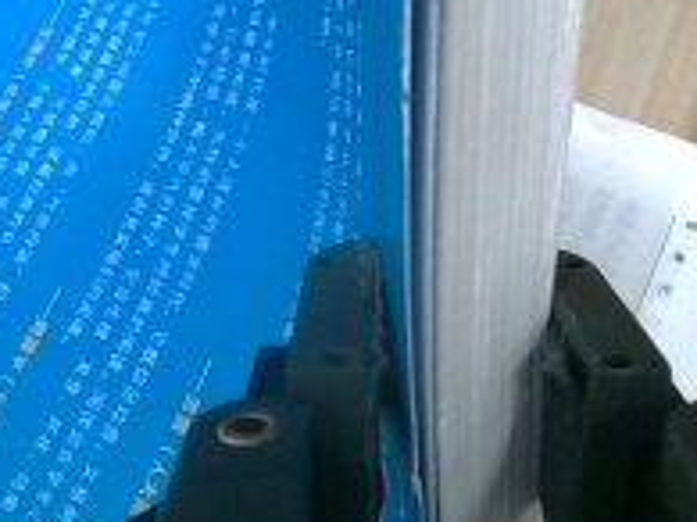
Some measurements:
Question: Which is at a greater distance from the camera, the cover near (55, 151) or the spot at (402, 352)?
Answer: cover near (55, 151)

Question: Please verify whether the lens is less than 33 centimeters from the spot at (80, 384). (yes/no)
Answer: Yes.

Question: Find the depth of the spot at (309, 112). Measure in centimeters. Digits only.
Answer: 20.8

